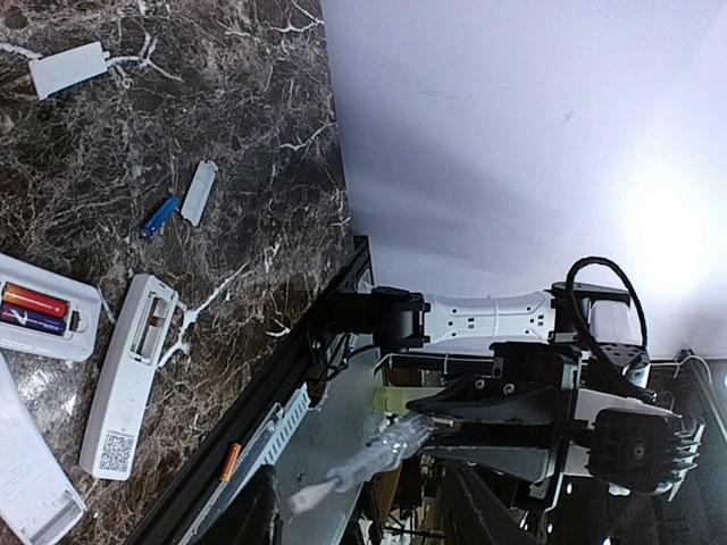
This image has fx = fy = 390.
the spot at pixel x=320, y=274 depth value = 58 cm
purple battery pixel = x=32, y=319
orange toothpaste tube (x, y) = orange toothpaste tube not found
